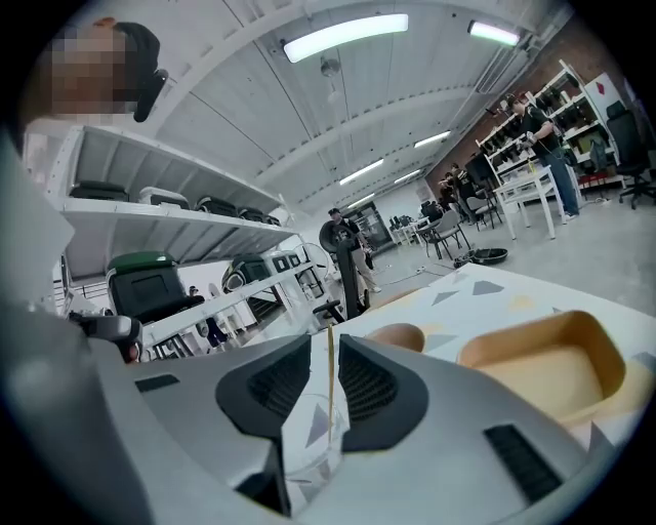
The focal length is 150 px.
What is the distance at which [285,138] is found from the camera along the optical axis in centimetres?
200.6

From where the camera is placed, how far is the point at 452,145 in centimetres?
342.3

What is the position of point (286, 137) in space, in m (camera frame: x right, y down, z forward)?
(-0.672, -1.872, 1.995)

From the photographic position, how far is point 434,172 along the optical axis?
4.236m

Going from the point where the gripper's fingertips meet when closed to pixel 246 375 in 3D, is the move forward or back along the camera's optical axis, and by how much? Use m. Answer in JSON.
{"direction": "back", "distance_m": 0.050}

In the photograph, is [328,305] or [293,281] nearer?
[328,305]

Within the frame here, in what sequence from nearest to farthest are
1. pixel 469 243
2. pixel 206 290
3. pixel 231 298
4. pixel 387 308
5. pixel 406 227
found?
pixel 387 308 < pixel 231 298 < pixel 469 243 < pixel 206 290 < pixel 406 227

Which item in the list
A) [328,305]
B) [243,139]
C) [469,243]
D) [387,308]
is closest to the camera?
[387,308]

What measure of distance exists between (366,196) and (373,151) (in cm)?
137.2

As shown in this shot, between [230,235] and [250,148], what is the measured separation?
1.755m

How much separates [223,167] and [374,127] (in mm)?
2888

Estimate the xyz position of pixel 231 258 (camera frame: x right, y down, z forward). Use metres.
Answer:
(-1.035, 0.009, 1.457)

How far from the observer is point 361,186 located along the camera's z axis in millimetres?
4499

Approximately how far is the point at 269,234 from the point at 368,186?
4094mm

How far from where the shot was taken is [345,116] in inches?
78.81

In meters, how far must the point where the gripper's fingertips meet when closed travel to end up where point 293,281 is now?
2.018

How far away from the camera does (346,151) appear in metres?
3.023

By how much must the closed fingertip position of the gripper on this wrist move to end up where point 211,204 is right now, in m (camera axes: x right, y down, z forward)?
(-0.726, -0.386, 0.685)

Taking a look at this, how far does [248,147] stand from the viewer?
180.8 centimetres

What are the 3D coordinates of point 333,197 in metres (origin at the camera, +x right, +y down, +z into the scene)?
(0.119, -1.810, 4.405)

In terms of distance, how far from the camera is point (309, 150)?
2.318m

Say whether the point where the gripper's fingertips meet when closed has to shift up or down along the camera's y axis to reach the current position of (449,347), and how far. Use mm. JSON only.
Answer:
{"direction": "down", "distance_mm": 94}

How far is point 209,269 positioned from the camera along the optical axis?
349.0 cm

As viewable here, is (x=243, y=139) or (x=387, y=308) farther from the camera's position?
(x=243, y=139)

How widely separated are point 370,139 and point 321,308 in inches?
143.16

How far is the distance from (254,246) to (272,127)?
1694 mm

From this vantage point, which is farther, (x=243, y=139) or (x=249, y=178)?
(x=249, y=178)
